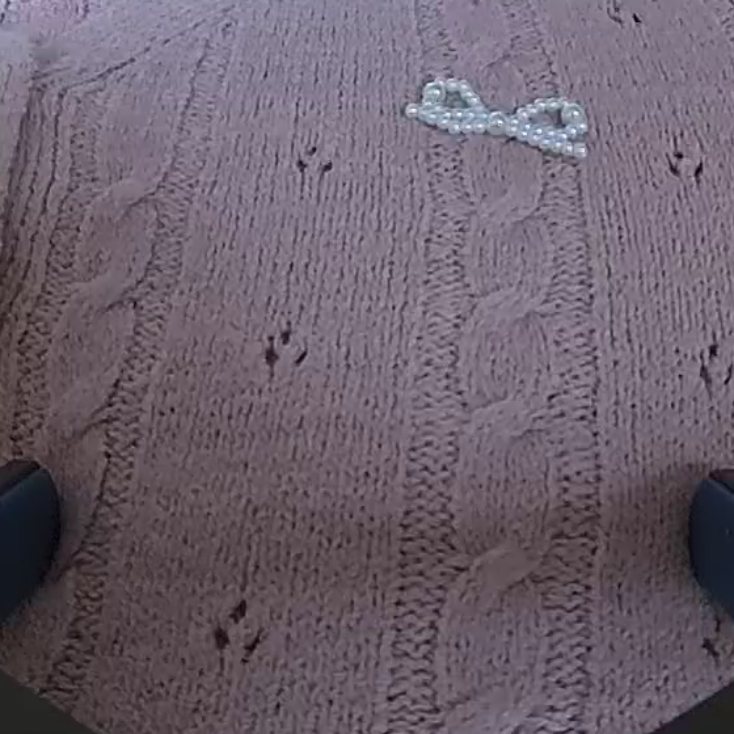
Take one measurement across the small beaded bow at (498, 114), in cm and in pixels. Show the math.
Physical span ≈ 3.7 cm
Edges: (419, 97), (587, 133)
Span in the image = √((587 − 419)² + (133 − 97)²) = 172 px
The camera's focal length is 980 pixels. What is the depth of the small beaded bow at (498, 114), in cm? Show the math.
Distance = focal length × physical span ÷ span in the image = 980 × 3.7 ÷ 172 = 21.1 cm
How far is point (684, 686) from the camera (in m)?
0.119
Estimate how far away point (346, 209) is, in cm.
18.8
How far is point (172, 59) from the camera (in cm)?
22.7
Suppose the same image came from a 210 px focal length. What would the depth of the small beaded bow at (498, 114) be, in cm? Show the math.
Distance = focal length × physical span ÷ span in the image = 210 × 3.7 ÷ 172 = 4.5 cm
